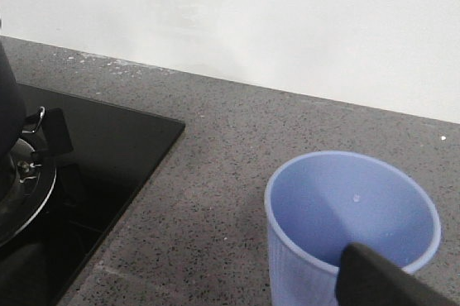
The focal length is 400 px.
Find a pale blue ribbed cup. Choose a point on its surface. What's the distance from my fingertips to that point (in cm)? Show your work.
Where the fingertips would meet: pixel (200, 273), depth ≈ 11.7 cm
Pale blue ribbed cup: pixel (330, 200), depth ≈ 23.7 cm
Forward = object depth - fingertip depth = 23.7 - 11.7 = 12.0 cm
Right of the fingertips ≈ 7.6 cm
Down from the fingertips ≈ -1.0 cm
Total distance = √(forward² + right² + down²) = √(12.0² + 7.6² + (-1.0)²) = 14.2 cm
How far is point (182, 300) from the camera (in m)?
0.28
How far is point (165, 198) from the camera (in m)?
0.35
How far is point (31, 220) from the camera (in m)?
0.33
